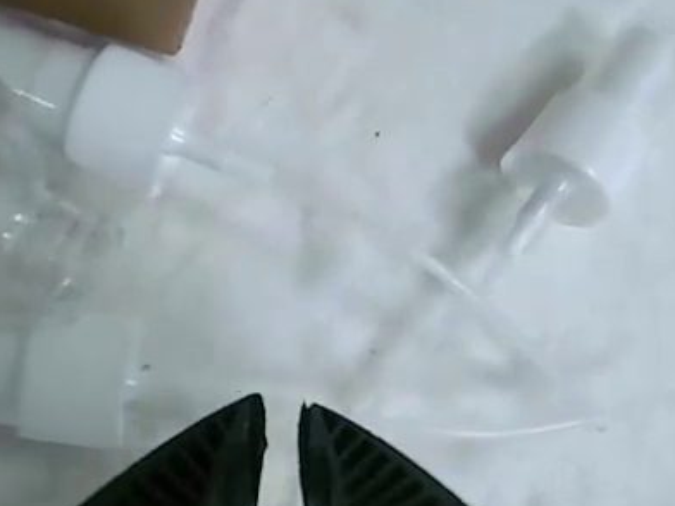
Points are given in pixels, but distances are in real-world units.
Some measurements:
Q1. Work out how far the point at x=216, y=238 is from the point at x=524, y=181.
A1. about 6.4 centimetres

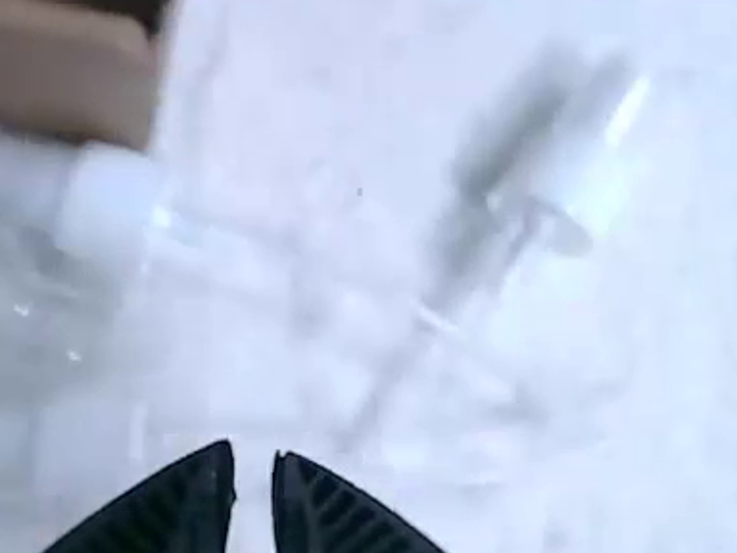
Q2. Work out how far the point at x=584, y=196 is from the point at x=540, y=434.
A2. about 5.3 centimetres

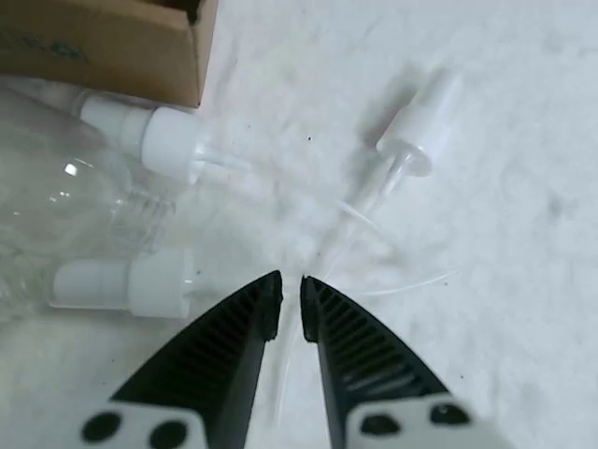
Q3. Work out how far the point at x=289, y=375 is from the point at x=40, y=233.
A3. about 9.5 centimetres

